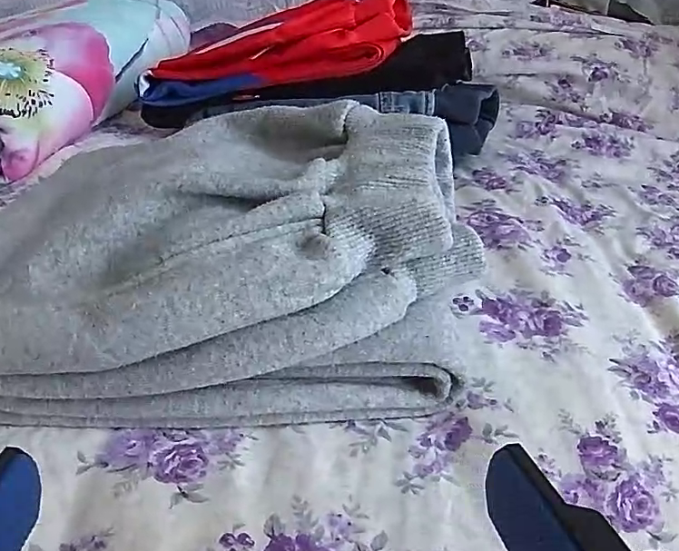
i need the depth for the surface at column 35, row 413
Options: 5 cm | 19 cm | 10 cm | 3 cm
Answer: 19 cm
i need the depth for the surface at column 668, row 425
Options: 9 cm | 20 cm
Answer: 20 cm
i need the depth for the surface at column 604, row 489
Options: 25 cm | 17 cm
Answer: 17 cm
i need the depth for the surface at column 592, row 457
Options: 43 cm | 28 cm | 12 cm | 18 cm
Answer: 18 cm
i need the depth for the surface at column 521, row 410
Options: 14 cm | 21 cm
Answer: 21 cm
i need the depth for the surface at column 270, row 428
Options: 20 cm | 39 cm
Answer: 20 cm
